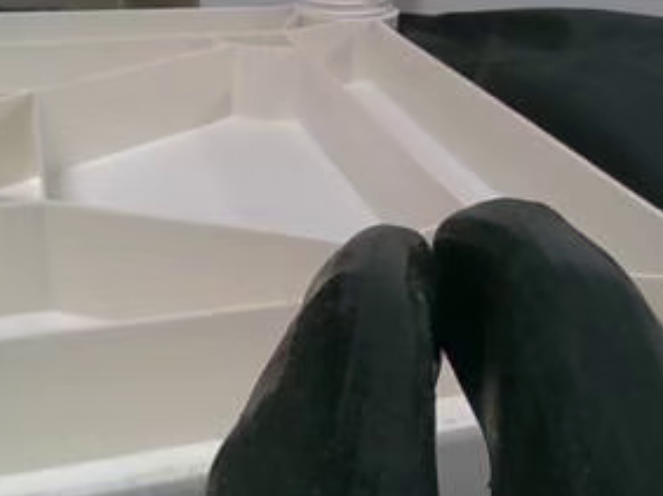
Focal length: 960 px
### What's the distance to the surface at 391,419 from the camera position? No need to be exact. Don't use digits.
seven centimetres

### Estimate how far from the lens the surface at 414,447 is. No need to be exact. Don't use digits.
six centimetres

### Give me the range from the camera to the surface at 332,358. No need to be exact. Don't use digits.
seven centimetres

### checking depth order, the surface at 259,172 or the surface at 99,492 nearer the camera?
the surface at 99,492

